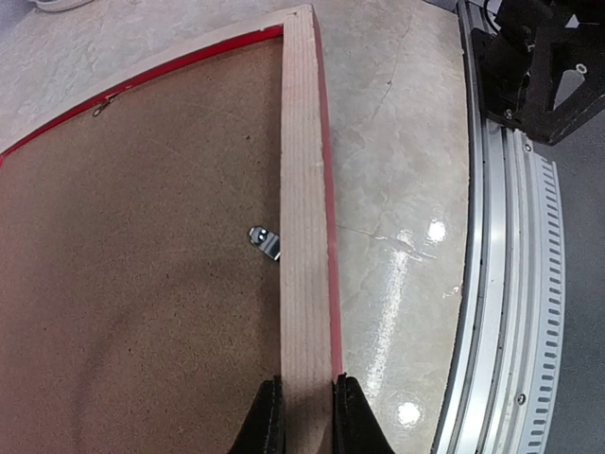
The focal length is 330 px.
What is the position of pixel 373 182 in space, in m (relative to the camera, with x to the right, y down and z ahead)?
(0.061, -0.040, 0.286)

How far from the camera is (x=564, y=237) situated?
0.288 metres

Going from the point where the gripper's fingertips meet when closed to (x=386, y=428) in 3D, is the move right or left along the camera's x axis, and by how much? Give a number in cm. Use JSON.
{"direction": "right", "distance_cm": 6.0}

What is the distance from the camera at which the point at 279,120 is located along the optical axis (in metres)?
0.136

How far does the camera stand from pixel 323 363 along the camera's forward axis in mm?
91

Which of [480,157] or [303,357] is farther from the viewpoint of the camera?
[480,157]

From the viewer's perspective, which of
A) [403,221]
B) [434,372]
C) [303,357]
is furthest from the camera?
[403,221]

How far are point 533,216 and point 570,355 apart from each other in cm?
15.1

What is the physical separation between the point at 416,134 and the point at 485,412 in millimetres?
266

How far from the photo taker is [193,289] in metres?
0.122

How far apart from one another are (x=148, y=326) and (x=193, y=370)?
0.091ft

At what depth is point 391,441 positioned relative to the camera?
209 mm

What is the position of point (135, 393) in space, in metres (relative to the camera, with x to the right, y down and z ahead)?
(-0.069, 0.069, 0.114)

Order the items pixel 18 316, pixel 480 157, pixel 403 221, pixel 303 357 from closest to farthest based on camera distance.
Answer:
pixel 303 357
pixel 18 316
pixel 403 221
pixel 480 157

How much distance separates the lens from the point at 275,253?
0.380ft

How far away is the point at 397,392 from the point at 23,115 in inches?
18.48

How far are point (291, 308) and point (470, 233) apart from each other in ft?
0.782

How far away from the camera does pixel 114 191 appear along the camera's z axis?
0.507 ft

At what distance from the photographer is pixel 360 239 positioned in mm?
265

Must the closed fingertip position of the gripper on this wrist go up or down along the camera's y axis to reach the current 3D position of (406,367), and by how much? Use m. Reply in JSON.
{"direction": "down", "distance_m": 0.056}

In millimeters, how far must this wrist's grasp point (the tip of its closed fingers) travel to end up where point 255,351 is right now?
24

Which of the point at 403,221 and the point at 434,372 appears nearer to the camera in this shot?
the point at 434,372

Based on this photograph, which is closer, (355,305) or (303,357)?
(303,357)

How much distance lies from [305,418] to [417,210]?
0.754 ft

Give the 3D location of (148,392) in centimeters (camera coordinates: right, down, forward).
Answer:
(-6.2, 6.6, 11.3)

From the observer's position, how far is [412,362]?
0.233 meters

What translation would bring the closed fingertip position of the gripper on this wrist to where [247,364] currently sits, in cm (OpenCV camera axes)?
(-2.1, -0.4, 1.3)
